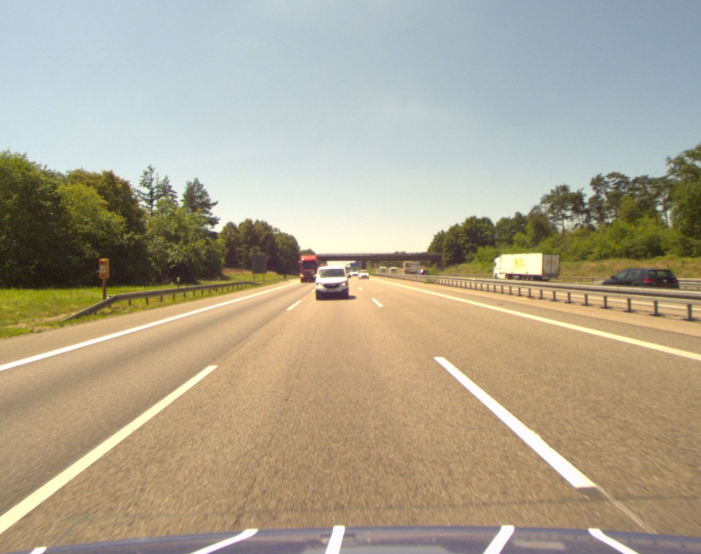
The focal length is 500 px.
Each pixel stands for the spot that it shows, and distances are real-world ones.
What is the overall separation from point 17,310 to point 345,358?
54.5ft

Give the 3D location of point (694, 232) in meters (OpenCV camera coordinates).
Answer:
(46.36, -5.96, 68.39)

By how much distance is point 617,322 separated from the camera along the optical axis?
1274cm

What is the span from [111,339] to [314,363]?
6877mm

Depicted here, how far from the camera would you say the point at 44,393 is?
711cm

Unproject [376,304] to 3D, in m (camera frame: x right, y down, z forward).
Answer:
(1.10, 1.19, 21.90)

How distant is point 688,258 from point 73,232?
65314 mm

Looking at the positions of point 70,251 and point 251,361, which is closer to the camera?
point 251,361

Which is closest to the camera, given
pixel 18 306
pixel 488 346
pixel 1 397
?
pixel 1 397

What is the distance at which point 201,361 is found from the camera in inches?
374

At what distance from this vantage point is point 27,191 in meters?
35.6

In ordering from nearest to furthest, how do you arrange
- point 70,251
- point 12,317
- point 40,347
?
1. point 40,347
2. point 12,317
3. point 70,251

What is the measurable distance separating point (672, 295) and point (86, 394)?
42.9 ft

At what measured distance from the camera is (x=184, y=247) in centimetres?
4681

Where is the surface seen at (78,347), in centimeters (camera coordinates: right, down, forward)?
(-647, 169, 1167)

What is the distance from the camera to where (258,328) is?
14799 mm

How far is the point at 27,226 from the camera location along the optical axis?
34.4m

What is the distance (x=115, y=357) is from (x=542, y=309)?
1323cm

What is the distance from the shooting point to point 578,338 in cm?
1051

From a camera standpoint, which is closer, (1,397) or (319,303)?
(1,397)

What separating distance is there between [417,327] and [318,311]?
7159 mm

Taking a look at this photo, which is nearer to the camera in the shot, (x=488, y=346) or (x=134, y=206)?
(x=488, y=346)

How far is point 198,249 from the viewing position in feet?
156
